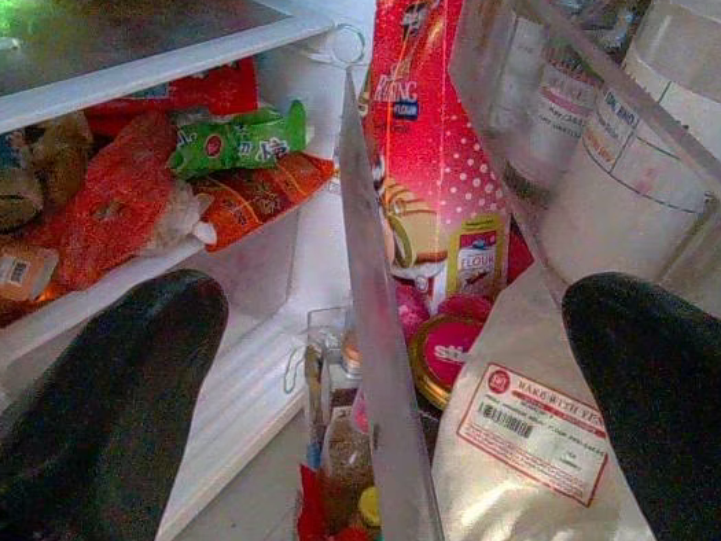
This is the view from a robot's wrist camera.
Input: Can you tell if point (158, 335) is closer to the camera than point (37, 236)?
Output: yes
Input: From the camera's point of view, which is nearer: point (111, 518) or point (315, 219)? Use a full sentence.
Output: Of point (111, 518) and point (315, 219), the camera is closer to point (111, 518).
Input: How far is point (113, 260) beyond point (566, 495) as seen from the camera? Use a full sentence.
Output: The distance from the camera to point (113, 260) minus the distance to point (566, 495) comes out to 0.33 metres.
Input: What distance is there between point (113, 260) and point (158, 335)? Tell me briefly.
Output: The distance from point (113, 260) to point (158, 335) is 0.53 metres.
